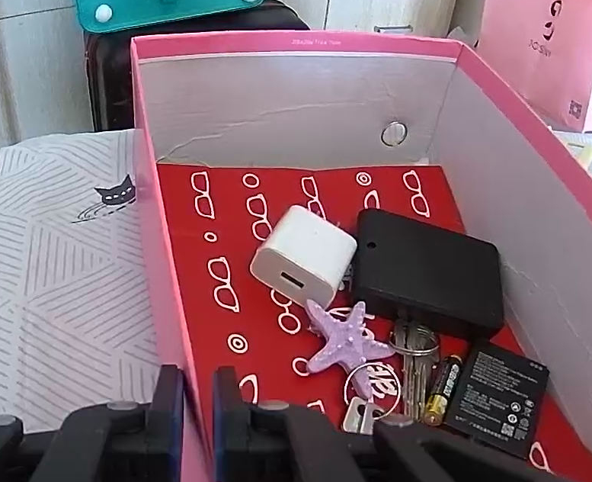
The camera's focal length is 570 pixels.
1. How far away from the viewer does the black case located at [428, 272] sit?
30.2 cm
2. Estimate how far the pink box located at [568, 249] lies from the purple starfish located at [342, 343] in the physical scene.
12.8 cm
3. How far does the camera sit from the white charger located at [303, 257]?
27.4 cm
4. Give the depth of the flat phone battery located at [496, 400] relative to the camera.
26.5 cm
